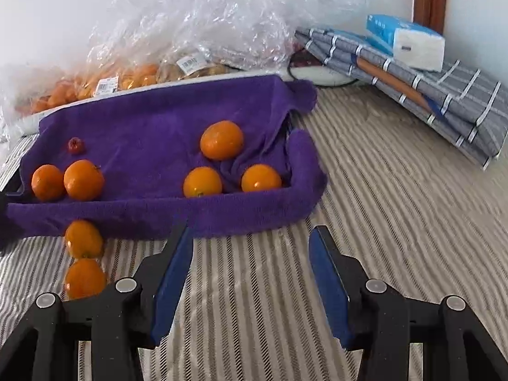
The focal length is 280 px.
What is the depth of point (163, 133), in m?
0.32
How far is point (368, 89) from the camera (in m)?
0.37
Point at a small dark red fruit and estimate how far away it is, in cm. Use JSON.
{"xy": [76, 146], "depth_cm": 30.1}
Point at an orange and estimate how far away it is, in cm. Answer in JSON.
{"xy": [221, 142], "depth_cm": 25.6}
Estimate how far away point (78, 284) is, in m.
0.16
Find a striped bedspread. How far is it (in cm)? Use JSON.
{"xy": [251, 363], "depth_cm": 13.4}
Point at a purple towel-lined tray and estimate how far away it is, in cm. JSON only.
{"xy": [142, 138], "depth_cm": 31.9}
